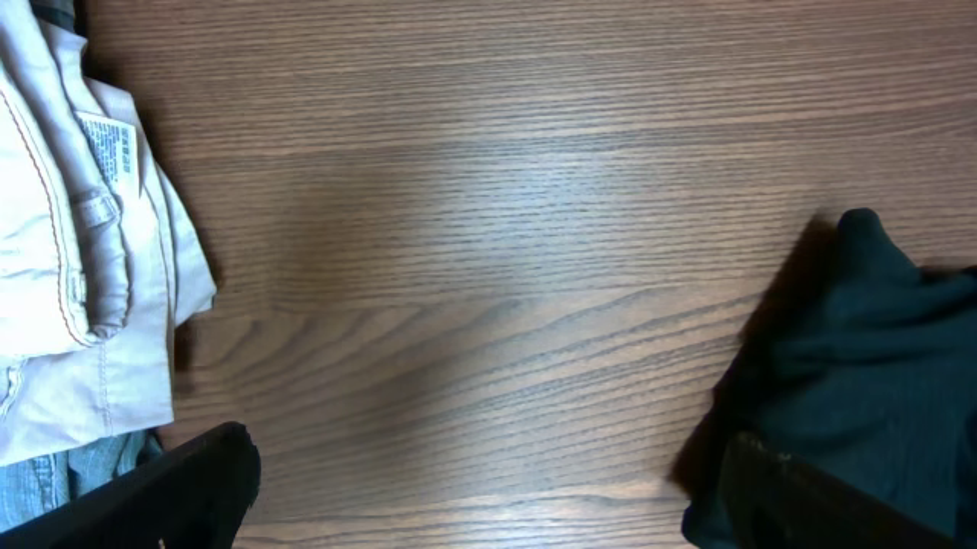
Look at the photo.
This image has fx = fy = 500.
sideways move needed to align with the black fabric near (852, 389) (centimeters)?

right by 21

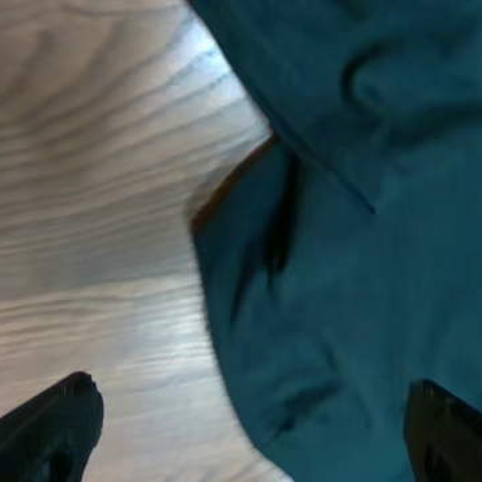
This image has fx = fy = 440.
sideways move needed to align with the fabric near (437, 245) (centimeters)?

right by 11

